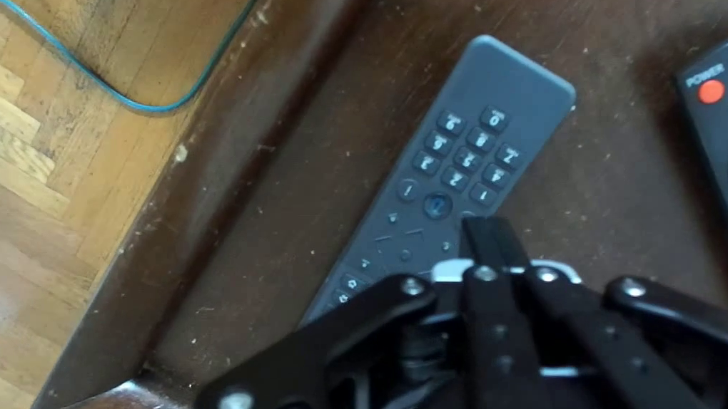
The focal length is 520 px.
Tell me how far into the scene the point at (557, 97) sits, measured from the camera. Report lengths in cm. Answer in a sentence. The range from the camera to the point at (557, 97) is 19.1 cm.
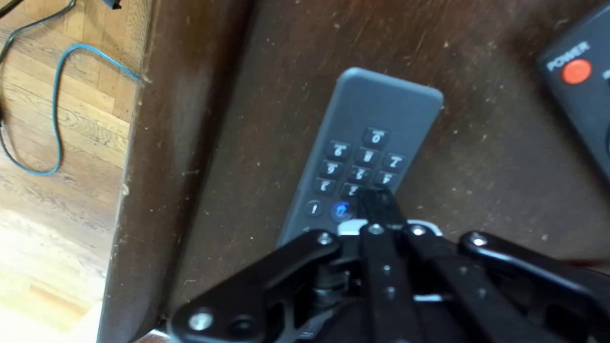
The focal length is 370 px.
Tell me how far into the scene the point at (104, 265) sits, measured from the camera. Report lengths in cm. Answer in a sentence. The range from the camera to the point at (104, 265) is 130.5 cm.
